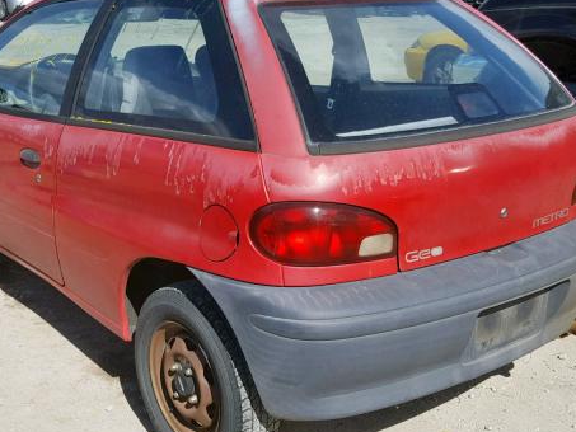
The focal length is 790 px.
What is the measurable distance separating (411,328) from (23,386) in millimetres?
1831

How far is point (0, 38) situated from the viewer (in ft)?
12.9

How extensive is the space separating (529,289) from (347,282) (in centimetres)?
69

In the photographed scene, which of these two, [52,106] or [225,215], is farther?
[52,106]

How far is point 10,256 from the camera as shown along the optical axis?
382cm

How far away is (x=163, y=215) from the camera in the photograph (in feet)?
8.82

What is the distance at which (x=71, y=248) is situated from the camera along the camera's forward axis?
3202 mm

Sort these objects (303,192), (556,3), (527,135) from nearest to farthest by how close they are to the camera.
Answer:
1. (303,192)
2. (527,135)
3. (556,3)

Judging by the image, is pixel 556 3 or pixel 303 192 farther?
pixel 556 3

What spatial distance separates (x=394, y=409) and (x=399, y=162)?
4.09 ft

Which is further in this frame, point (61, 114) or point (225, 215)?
point (61, 114)

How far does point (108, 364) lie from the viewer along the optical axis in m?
3.63

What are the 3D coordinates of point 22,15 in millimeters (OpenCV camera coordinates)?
(-1295, -976, 3793)

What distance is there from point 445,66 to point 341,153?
121 cm

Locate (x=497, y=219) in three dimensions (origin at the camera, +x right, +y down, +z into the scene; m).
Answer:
(0.72, 0.01, 2.76)

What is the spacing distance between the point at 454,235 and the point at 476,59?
1008 mm

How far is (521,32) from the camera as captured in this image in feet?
17.9

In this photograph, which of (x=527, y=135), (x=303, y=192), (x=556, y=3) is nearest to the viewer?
(x=303, y=192)

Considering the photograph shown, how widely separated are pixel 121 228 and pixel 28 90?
1100mm

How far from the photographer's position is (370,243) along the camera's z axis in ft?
8.11

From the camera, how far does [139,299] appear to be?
10.1 ft

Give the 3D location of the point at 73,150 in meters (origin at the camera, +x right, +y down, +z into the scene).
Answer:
(-0.85, -0.26, 3.10)

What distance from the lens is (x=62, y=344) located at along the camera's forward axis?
12.5 feet
